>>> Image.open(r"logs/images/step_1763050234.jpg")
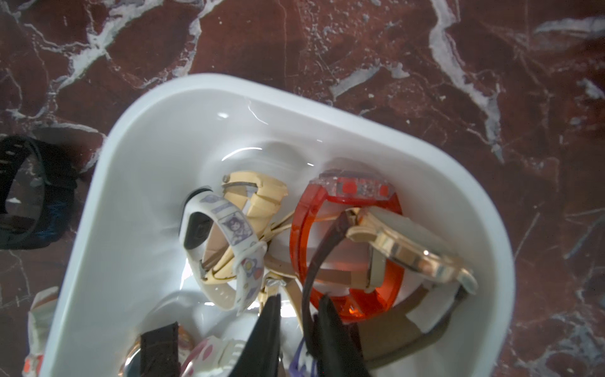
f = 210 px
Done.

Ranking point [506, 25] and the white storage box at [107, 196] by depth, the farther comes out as point [506, 25].
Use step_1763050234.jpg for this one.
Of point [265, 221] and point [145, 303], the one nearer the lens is point [265, 221].
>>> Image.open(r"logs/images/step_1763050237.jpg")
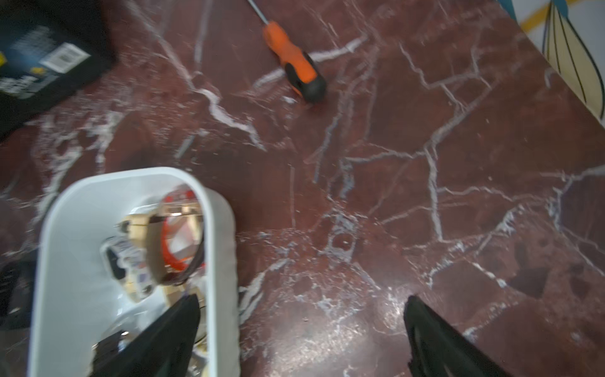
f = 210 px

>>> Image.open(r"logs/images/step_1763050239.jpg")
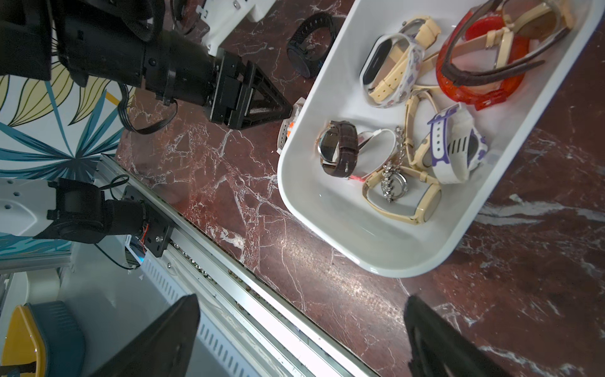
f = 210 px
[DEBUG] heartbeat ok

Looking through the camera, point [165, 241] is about 39.4 cm away.
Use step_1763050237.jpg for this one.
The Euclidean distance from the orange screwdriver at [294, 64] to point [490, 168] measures 20.2 cm.
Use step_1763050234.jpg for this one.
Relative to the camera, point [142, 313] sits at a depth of 13.8 cm.
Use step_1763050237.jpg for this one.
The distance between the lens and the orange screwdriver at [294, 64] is 20.7 cm.
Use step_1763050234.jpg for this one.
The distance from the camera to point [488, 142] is 12.9 cm.
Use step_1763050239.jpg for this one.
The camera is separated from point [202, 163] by 38.6 cm.
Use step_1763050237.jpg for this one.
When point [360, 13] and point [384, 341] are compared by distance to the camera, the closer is point [384, 341].
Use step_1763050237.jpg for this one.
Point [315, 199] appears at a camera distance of 21.7 cm.
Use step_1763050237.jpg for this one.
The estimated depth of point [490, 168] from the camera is 19.3 cm.
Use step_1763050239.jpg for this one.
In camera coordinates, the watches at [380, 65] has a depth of 22.9 cm.
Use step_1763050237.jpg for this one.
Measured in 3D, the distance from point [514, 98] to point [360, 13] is 17.1 cm.
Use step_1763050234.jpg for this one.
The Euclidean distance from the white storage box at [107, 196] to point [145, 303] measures 8.0 cm.
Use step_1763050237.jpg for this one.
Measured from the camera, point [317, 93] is 20.5 cm away.
